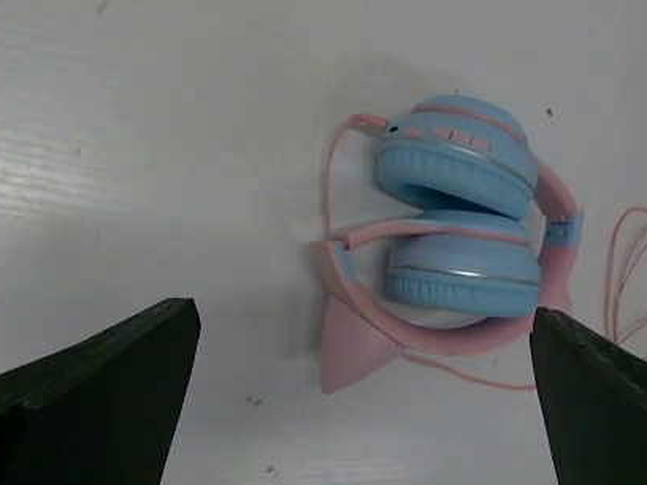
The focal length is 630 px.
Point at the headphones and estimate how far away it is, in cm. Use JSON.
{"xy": [454, 157], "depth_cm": 31.1}
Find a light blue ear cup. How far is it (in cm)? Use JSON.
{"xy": [440, 271], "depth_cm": 31.6}
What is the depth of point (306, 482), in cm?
35.3
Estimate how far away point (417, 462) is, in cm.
38.9
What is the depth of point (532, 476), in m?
0.434
